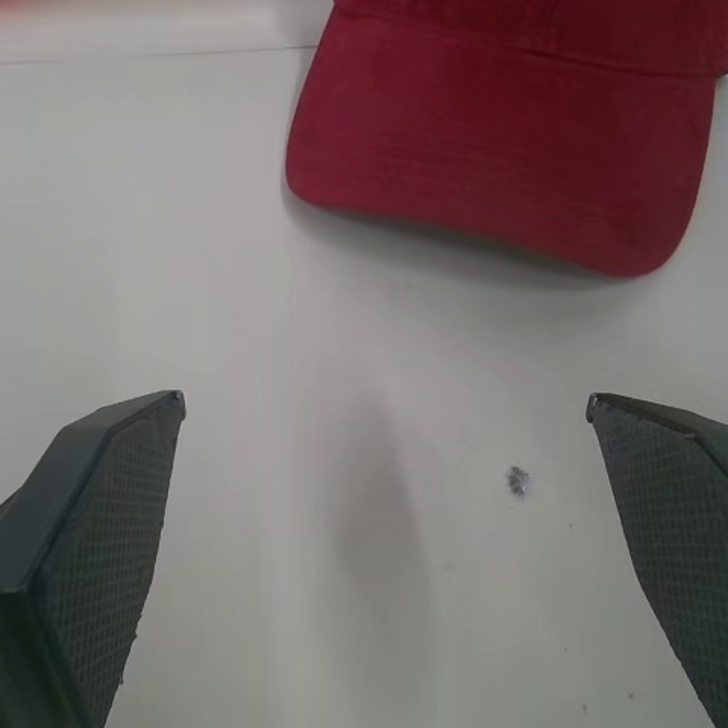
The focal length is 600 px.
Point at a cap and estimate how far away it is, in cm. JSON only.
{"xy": [539, 125], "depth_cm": 21.9}
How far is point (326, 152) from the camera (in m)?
0.229
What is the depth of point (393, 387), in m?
0.183
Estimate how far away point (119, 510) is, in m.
0.073
